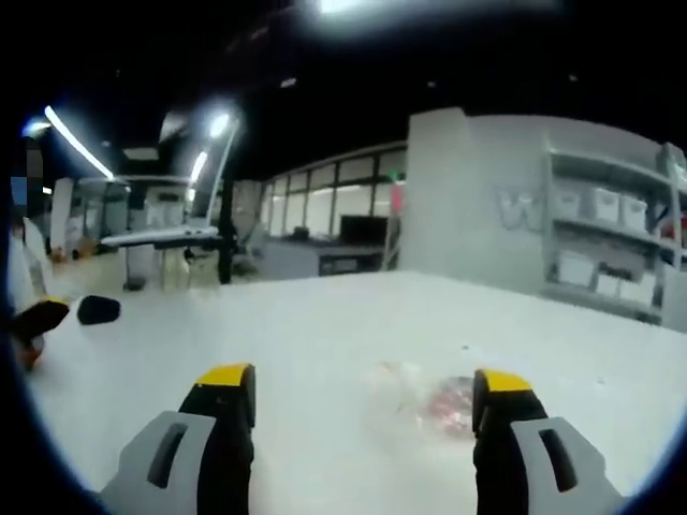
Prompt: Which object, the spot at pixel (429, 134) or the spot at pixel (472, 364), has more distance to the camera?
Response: spot at pixel (429, 134)

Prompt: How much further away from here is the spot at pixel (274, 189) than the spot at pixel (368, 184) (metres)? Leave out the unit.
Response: 1.22

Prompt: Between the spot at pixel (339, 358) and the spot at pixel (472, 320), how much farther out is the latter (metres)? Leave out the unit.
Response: 0.17

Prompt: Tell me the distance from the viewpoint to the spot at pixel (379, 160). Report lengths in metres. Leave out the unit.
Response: 3.62

